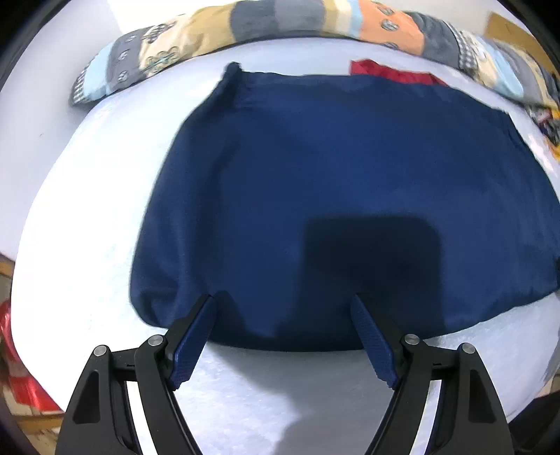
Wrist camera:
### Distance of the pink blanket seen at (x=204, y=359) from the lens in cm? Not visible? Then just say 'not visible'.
not visible

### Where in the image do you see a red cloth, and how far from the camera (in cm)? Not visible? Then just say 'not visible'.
(x=395, y=73), 22.7 centimetres

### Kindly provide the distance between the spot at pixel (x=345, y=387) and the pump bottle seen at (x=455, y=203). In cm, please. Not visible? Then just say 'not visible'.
not visible

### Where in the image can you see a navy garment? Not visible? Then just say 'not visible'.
(x=333, y=195)

